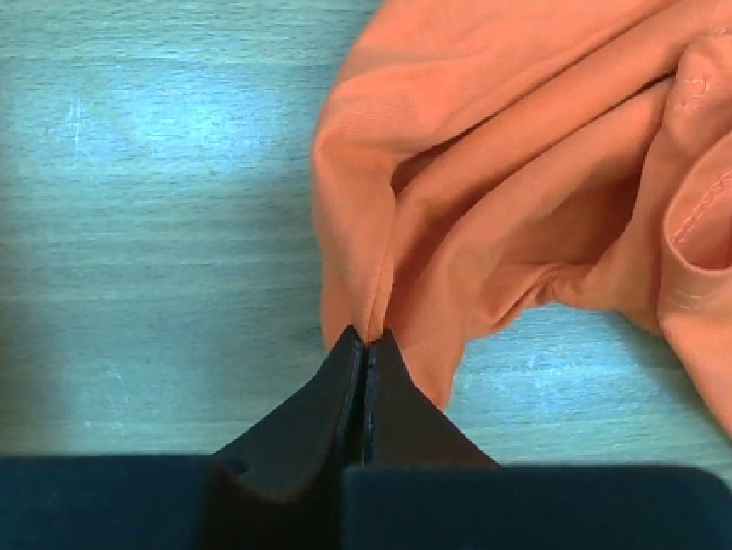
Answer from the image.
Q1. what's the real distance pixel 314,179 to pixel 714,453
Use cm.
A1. I'd say 16.6cm.

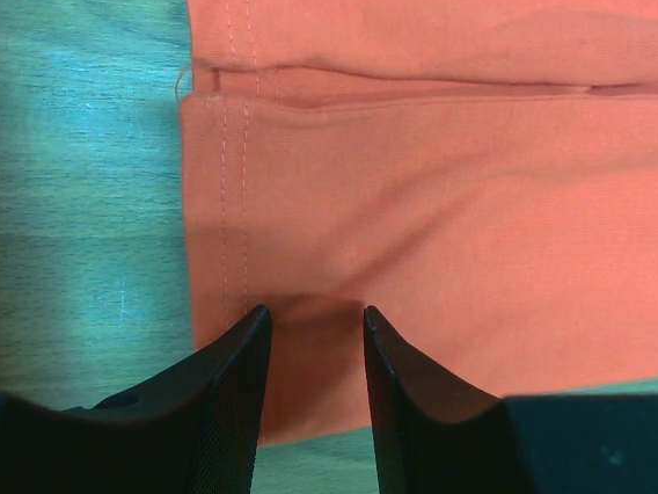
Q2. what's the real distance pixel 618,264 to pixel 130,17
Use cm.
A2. I'd say 18.7cm.

